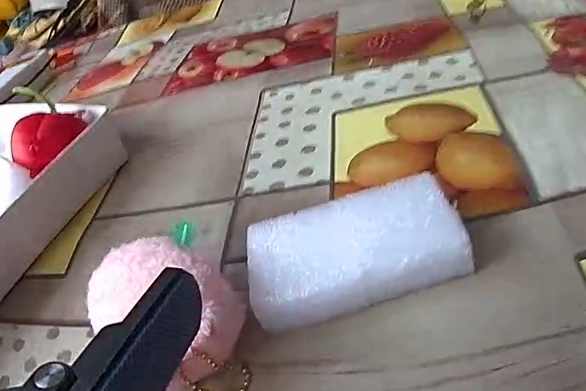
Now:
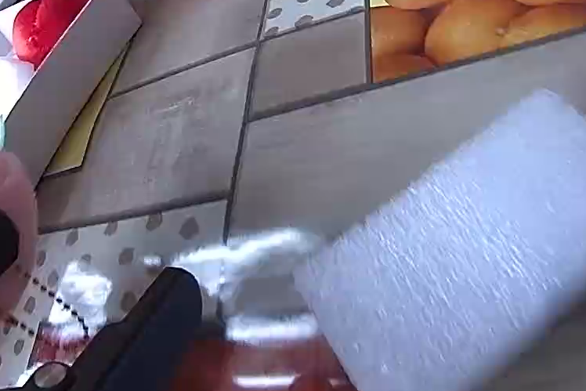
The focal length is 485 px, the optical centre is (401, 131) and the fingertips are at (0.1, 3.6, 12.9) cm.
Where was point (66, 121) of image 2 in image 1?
[52, 230]
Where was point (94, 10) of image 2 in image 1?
[90, 138]
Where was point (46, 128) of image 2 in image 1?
[34, 232]
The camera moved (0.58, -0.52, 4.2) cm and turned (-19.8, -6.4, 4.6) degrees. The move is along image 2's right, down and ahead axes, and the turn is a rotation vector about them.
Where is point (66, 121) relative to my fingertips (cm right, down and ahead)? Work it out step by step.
In image 1: (52, 230)
Lens distortion: too large to triangulate
Depth ≈ 23.3 cm
Right of the camera ≈ -19.6 cm
Down from the camera ≈ -0.6 cm
From the fingertips = (right, down, depth) − fingertips = (-19.6, -0.6, 23.3) − (0.1, 3.6, 12.9) = (-19.7, -4.2, 10.4) cm
Between the fingers? no
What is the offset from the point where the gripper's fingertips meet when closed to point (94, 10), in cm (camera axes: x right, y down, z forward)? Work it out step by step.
In image 1: (90, 138)
Lens distortion: too large to triangulate
Depth ≈ 24.2 cm
Right of the camera ≈ -18.5 cm
Down from the camera ≈ -7.3 cm
From the fingertips = (right, down, depth) − fingertips = (-18.5, -7.3, 24.2) − (0.1, 3.6, 12.9) = (-18.6, -10.9, 11.3) cm
Between the fingers? no
